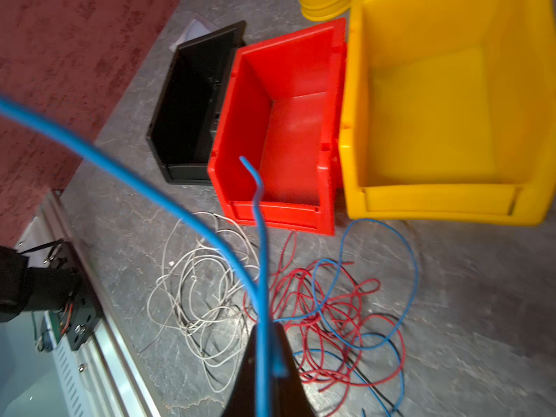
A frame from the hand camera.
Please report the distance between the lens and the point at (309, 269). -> 9.6 in
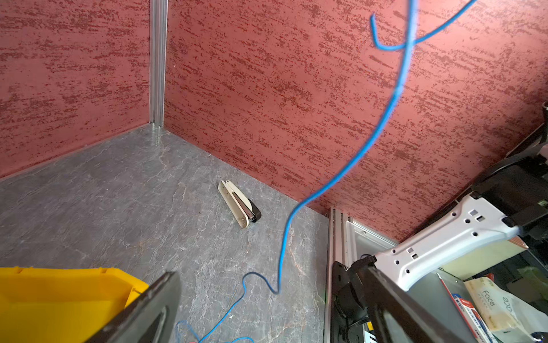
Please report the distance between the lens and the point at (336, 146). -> 23.9 in
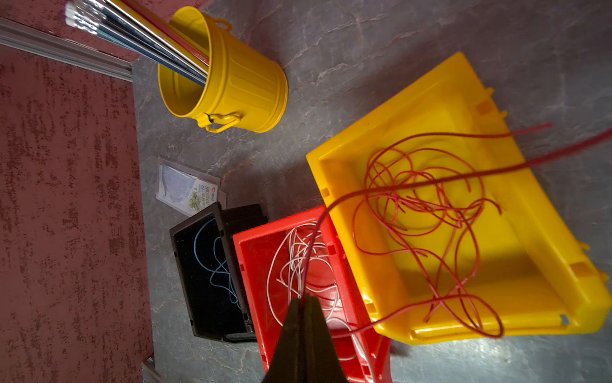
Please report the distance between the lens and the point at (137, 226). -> 23.0 in
